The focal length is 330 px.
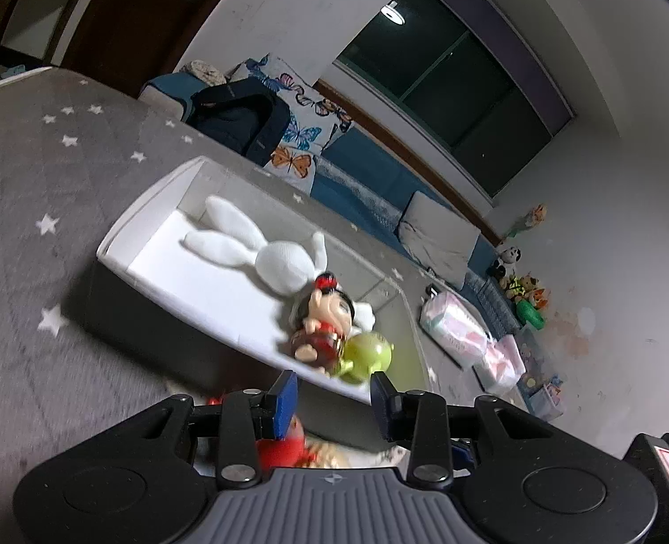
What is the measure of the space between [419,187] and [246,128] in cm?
126.1

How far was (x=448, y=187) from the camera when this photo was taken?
2.427m

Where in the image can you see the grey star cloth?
(44,172)

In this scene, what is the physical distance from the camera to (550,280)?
211.1 centimetres

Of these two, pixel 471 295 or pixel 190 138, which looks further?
pixel 471 295

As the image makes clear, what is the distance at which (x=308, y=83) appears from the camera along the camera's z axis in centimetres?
170.0

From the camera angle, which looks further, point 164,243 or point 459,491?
point 164,243

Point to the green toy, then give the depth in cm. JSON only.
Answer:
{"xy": [368, 351], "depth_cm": 30.1}

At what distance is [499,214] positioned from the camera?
2.791 metres

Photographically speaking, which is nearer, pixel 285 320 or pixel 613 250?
pixel 285 320

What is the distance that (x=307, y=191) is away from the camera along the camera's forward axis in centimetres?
154.4

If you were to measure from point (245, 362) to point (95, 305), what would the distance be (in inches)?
4.02

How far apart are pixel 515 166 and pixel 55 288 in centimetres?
341.2

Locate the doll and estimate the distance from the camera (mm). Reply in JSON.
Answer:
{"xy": [326, 317], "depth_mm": 291}

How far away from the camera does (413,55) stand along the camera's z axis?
212.5 centimetres

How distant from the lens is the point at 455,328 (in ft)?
1.674

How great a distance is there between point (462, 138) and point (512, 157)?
0.588 m

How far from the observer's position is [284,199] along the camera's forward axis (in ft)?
1.740

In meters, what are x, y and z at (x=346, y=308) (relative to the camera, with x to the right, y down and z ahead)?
(0.011, 0.034, 0.308)

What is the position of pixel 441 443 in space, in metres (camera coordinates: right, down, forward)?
(0.026, 0.040, 0.068)

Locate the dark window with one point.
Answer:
[457,79]

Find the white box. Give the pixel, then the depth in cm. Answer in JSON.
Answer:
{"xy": [124, 234], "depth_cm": 18.0}
